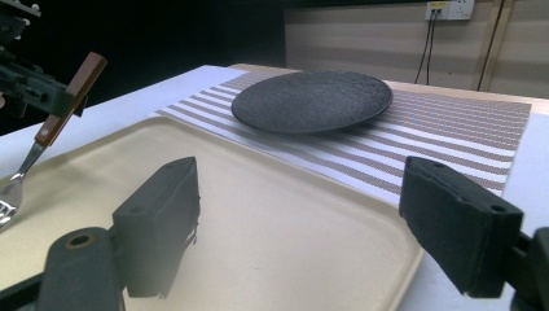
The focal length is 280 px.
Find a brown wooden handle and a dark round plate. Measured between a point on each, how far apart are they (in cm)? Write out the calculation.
Brown wooden handle: at (93, 64), depth ~ 26.0 cm
Dark round plate: at (310, 101), depth ~ 39.5 cm
Gap across the image ~ 21.8 cm
Depth gap = 39.5 - 26.0 = 13.5 cm
Total distance = sqrt(gap across the image**2 + depth gap**2) = sqrt(21.8**2 + 13.5**2) = 25.6 cm
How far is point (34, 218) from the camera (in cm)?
25.8
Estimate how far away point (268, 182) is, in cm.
25.7
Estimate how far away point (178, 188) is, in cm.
7.7
